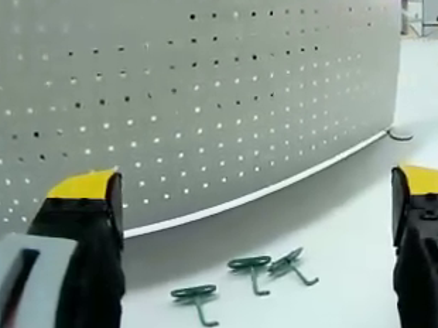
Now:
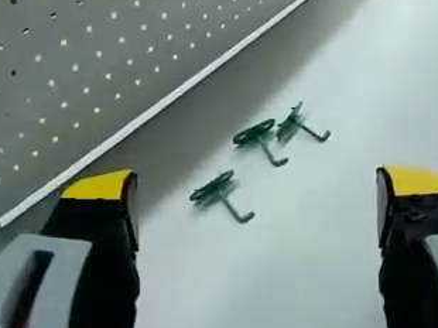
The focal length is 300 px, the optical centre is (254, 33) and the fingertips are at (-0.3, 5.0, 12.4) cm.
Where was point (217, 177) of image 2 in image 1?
[199, 286]
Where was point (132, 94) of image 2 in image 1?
[159, 203]
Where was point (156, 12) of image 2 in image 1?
[194, 145]
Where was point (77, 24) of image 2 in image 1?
[124, 138]
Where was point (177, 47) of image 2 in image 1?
[209, 178]
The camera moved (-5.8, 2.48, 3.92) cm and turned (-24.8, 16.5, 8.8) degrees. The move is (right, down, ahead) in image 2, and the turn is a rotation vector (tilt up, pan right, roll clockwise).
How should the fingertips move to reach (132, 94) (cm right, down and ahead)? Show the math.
Match in image 1: (159, 203)
Lens distortion: large, but it mostly cancels out here
Corrected for the turn = (159, 203) rotated by (24.8, -16.5, -8.8) degrees = (93, 86)
Shift in x = 93 − 132 = -39 px
Pixels from centre = 93 − 254 = -161 px
Depth = (focal length × move right − pixels from centre × move ahead) ÷ shift = (300 × (-5.8) − (-161) × 3.92) ÷ (-39) = (-1740 − (-631.12)) ÷ (-39) = -1108.88 ÷ (-39) = 28.4 cm
Right of the camera ≈ -12.5 cm
Down from the camera ≈ 6.2 cm
Offset = (right, down, depth) − fingertips = (-12.5, 6.2, 28.4) − (-0.3, 5.0, 12.4) = (-12.2, 1.2, 16.0) cm
Is that point where the fingertips would close? no
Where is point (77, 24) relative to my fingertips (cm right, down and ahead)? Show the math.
Match in image 1: (124, 138)
Lens distortion: too large to triangulate
Depth ≈ 21.4 cm
Right of the camera ≈ -14.5 cm
Down from the camera ≈ -0.7 cm
Offset = (right, down, depth) − fingertips = (-14.5, -0.7, 21.4) − (-0.3, 5.0, 12.4) = (-14.2, -5.7, 9.0) cm
Is that point where the fingertips would close? no
